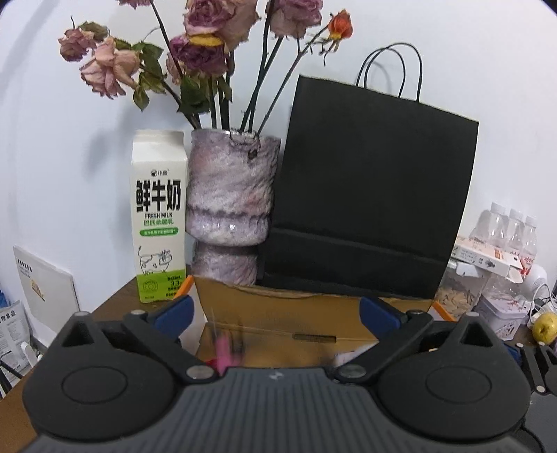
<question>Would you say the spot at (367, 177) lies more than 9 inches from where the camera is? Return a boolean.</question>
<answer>True</answer>
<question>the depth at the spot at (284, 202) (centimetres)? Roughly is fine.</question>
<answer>Roughly 32 centimetres.</answer>
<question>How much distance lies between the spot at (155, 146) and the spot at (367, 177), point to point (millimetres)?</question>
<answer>Roughly 266 millimetres in a straight line.</answer>
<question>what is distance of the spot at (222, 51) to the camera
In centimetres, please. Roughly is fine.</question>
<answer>21 centimetres or so.</answer>
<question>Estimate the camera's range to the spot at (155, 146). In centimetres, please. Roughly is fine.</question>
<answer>29 centimetres from the camera.</answer>
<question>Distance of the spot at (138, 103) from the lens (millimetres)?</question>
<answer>249 millimetres, roughly.</answer>
